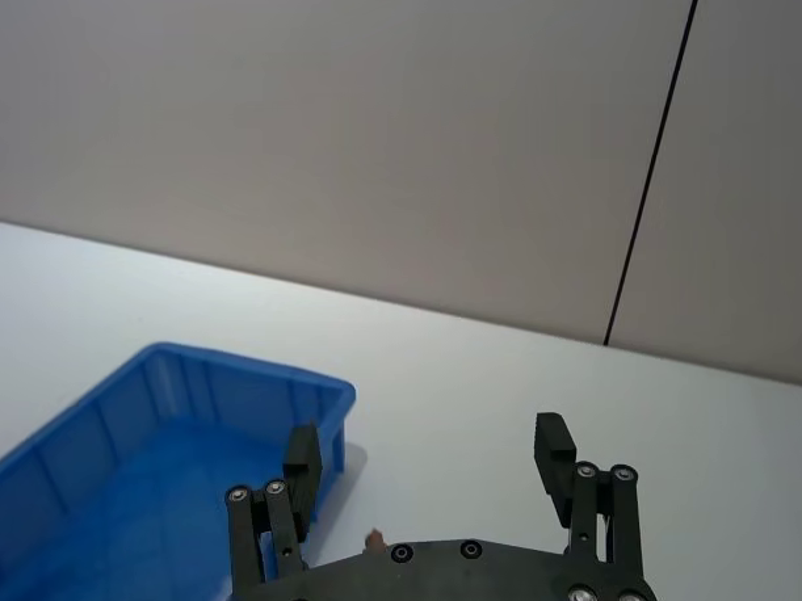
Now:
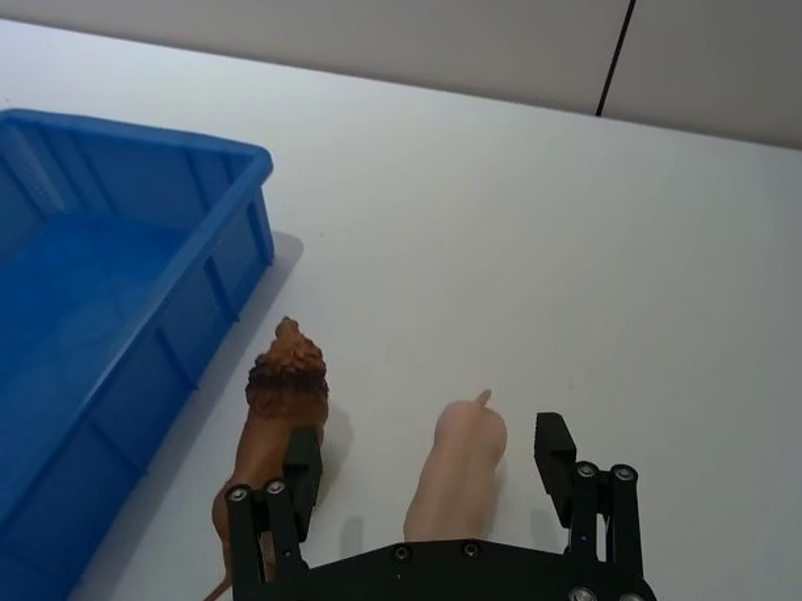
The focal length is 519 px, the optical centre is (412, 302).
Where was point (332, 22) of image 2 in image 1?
[391, 268]
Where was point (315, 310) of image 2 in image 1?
[380, 515]
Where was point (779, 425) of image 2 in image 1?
out of view
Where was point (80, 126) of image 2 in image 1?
[212, 359]
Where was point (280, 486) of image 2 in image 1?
on the gripper
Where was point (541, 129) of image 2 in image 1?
[559, 356]
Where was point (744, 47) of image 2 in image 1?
[715, 302]
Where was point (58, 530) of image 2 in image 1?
out of view
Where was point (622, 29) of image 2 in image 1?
[619, 284]
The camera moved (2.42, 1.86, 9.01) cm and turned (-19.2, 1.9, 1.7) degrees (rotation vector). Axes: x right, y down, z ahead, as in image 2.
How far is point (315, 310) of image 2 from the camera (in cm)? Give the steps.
Match in image 1: (380, 515)
Lens distortion: small
Without the rotation = (380, 515) rotated by (19.2, -1.9, -1.7) degrees = (369, 332)
Shift in x = 369 - 315 = 54 px
Pixels from centre = 369 - 412 = -43 px
Depth = (focal length · move right - pixels from centre · move ahead) / shift = (519 · 2.42 - (-43) · 9.01) / 54 = (1255.98 - (-387.43)) / 54 = 1643.41 / 54 = 30.4 cm
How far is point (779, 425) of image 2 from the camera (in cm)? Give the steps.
Match in image 1: out of view, so can't triangulate
Estimated depth ≈ 26.0 cm
